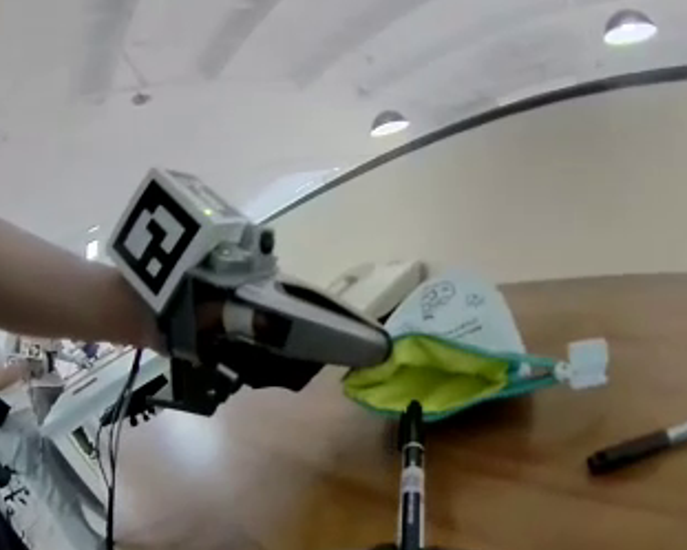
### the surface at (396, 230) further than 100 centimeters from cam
no

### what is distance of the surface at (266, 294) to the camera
21.2 centimeters from the camera.

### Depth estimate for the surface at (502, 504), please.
Its depth is about 12.6 centimeters.

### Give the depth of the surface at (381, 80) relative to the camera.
Close to 508.7 centimeters.

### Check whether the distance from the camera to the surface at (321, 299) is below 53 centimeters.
yes

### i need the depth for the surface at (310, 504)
About 18.4 centimeters.

